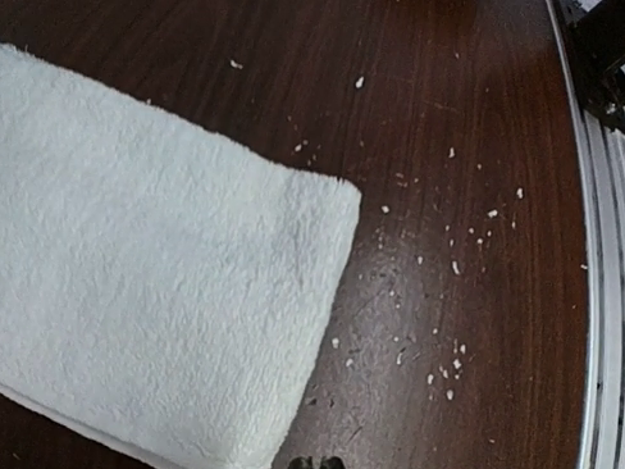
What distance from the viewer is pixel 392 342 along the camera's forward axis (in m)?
0.18

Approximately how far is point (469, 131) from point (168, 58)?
0.17m

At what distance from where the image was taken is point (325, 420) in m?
0.16

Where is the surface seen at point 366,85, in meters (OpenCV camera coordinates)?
(0.030, -0.083, 0.229)

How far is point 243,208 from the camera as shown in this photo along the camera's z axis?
0.544 ft

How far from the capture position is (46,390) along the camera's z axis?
0.12 meters

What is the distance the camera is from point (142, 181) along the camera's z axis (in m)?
0.16

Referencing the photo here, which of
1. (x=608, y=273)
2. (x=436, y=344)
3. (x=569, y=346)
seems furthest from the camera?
(x=608, y=273)

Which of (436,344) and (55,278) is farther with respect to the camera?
(436,344)

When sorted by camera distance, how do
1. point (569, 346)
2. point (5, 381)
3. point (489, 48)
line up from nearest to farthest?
point (5, 381)
point (569, 346)
point (489, 48)

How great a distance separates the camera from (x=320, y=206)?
16.9 cm

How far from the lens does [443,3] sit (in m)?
0.29

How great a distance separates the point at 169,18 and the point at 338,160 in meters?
0.12

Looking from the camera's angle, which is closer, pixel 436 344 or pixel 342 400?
pixel 342 400

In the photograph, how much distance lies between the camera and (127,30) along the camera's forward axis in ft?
0.62

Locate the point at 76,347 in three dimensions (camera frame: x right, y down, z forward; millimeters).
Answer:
(-81, 38, 129)

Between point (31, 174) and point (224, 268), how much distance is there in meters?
0.09

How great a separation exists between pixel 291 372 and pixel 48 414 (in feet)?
0.29

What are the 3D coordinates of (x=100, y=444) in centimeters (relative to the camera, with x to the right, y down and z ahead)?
(-7.6, 7.4, 12.8)

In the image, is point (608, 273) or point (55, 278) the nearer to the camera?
point (55, 278)

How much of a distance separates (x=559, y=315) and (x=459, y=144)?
11.7 centimetres

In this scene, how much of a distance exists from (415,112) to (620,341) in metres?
0.21

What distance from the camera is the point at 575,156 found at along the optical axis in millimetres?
284
